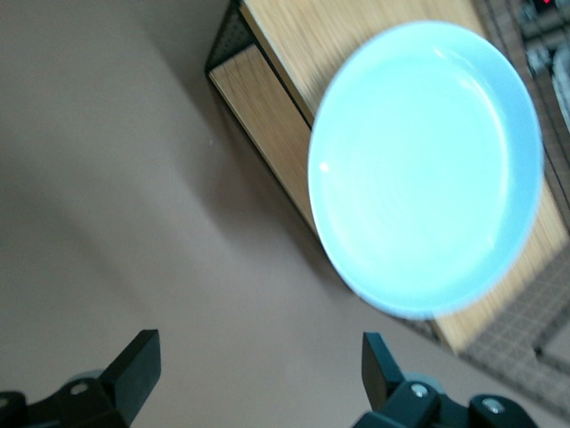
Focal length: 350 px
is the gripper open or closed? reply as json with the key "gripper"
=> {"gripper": "open"}
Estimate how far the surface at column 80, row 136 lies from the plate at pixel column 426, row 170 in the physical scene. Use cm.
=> 29.2 cm
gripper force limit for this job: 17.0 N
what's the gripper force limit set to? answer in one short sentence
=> the gripper force limit is 17.0 N.
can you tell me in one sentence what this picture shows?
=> a light blue dish sits on a wooden surface with dark mesh around it, above a plain greyish surface, with two black gripper fingers at the bottom edge.
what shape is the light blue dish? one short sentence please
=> it's round, looking slightly oval from this angle.
